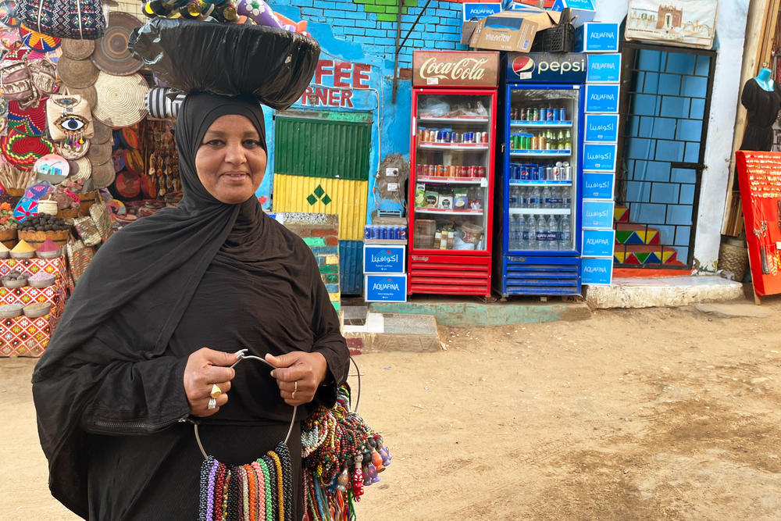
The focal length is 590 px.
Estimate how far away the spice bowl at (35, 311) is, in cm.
528.1
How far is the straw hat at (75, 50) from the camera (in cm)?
626.6
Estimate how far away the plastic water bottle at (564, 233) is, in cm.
690.2
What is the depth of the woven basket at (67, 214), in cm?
606.2
